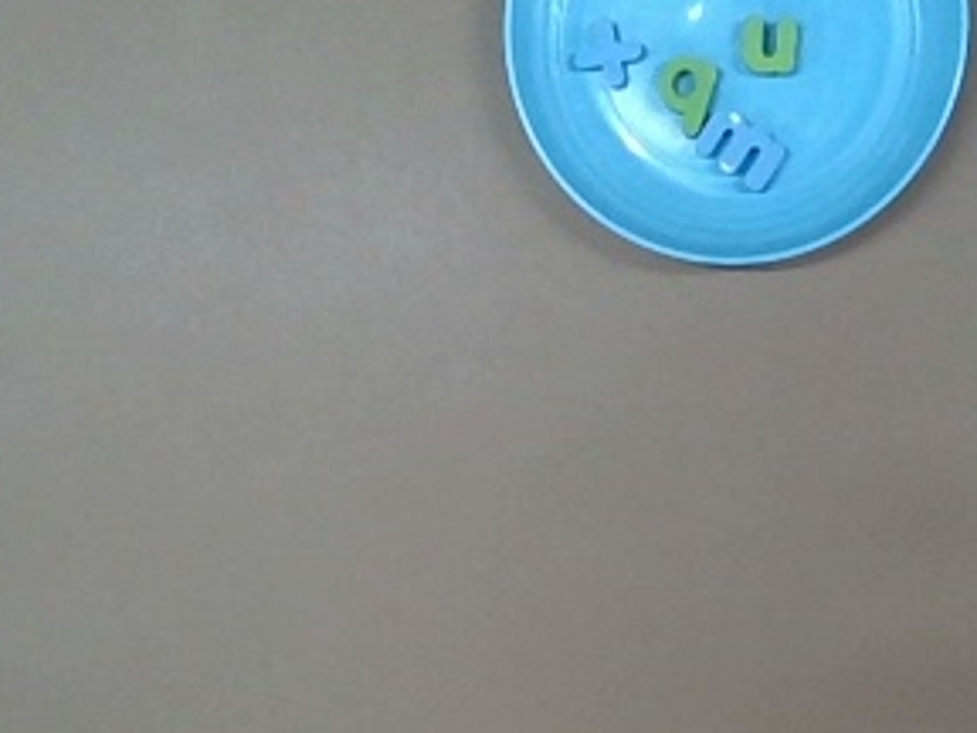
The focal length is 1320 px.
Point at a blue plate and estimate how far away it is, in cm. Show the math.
Pixel: (734, 1)
Edges: (507, 23), (968, 23)
Apparent span = 968 - 507 = 461 px
True span ≈ 20.0 cm
Distance = focal length · true span / apparent span = 1320 · 20.0 / 461 = 57.3 cm
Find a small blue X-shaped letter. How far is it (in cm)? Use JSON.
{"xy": [605, 52], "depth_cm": 58.4}
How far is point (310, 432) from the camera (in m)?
0.63
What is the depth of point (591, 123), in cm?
58.7
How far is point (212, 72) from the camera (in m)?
0.60
